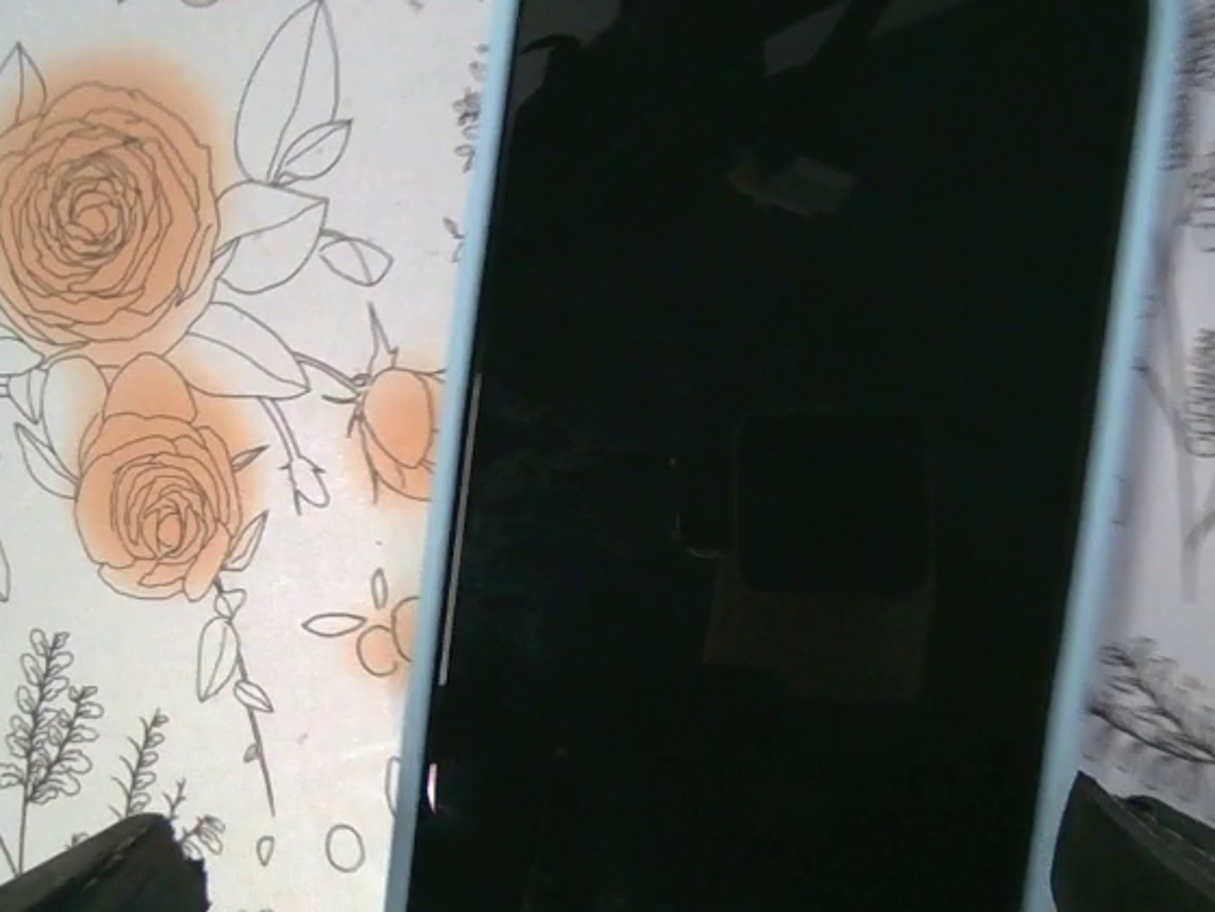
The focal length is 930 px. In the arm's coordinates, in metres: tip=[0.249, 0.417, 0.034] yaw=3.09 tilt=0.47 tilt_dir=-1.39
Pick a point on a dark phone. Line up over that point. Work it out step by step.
Dark phone: at (797, 276)
Where the gripper would land: (668, 804)
Error right in the image ≈ 0.016 m
Error up in the image ≈ 0.064 m
Image right, in the arm's axes = (cos(yaw), sin(yaw)) = (cos(3.09), sin(3.09)) = (-0.999, 0.052)
Image up, in the arm's axes = (-sin(yaw), cos(yaw)) = (-0.052, -0.999)
Move = error right * image right + error up * image up = 0.016 * (-0.999, 0.052) + 0.064 * (-0.052, -0.999) = (-0.019, -0.063) m
Target = tip + move = (0.249, 0.417) + (-0.019, -0.063) = (0.230, 0.354) m
Distance to move = sqrt((-0.019)^2 + (-0.063)^2) = 0.066 m
Lined up already (within 0.02 m)? 0.066 >= 0.02, so no
